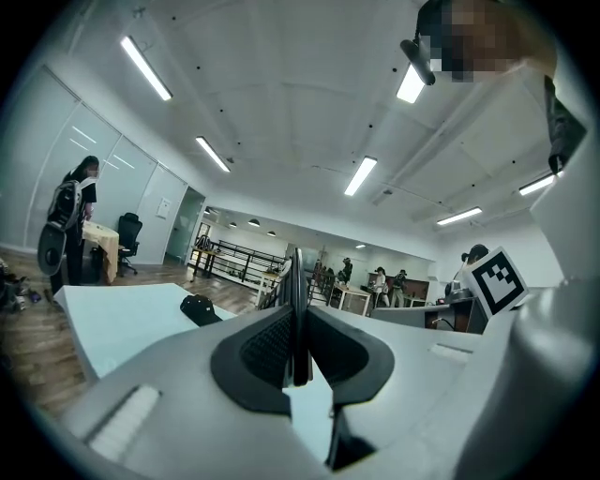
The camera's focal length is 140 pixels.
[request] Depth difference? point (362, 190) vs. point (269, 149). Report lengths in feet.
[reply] 1.9ft
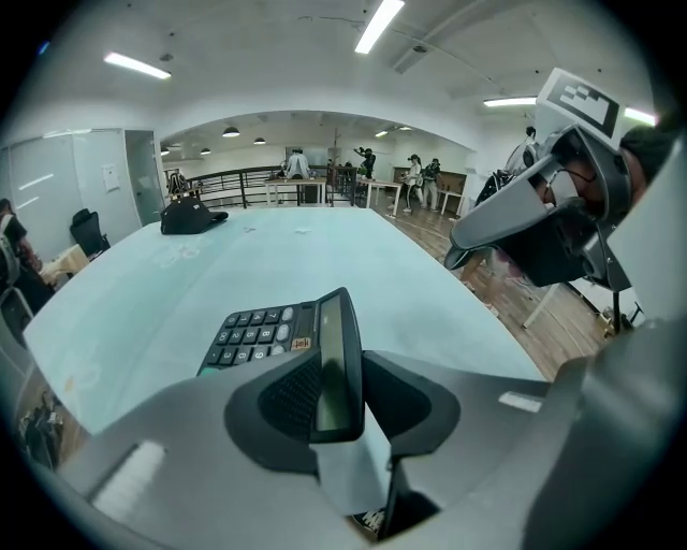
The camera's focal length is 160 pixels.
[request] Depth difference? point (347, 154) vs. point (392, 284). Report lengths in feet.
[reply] 15.4ft
